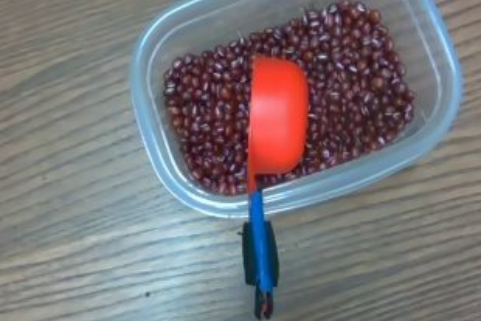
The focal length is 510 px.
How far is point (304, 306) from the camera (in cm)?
30.9
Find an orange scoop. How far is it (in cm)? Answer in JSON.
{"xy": [278, 101], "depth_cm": 25.0}
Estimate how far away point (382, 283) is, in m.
0.31
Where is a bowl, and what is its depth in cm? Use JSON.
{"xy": [250, 3], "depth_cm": 27.1}
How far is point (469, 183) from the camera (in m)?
0.31
